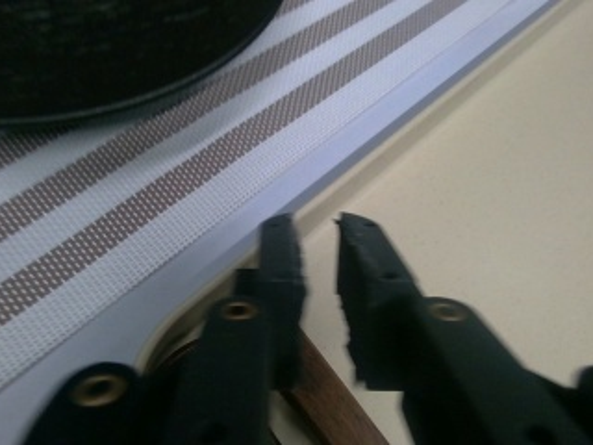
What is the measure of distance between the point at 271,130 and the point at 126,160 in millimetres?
55

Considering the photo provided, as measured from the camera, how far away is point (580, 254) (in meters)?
0.166

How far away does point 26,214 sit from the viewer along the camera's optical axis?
12.4cm

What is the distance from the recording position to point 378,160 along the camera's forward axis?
15.0cm

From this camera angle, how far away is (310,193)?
0.496 feet

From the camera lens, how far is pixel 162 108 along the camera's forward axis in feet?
0.495

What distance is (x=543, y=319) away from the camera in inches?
5.89

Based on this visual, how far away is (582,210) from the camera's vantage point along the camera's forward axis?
0.574ft

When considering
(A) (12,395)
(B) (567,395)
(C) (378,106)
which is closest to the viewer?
(B) (567,395)

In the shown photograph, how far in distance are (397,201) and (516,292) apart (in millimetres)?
55

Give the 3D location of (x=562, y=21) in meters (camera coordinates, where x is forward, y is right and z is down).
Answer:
(0.225, 0.146, -0.111)

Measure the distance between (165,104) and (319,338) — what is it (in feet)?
0.338

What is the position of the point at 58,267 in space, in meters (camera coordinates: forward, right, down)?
(0.120, -0.073, 0.014)

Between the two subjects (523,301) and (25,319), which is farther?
(523,301)

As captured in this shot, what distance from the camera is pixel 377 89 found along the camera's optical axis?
179 mm

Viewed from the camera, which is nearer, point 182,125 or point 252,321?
point 252,321

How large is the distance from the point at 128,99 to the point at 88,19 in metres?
0.054
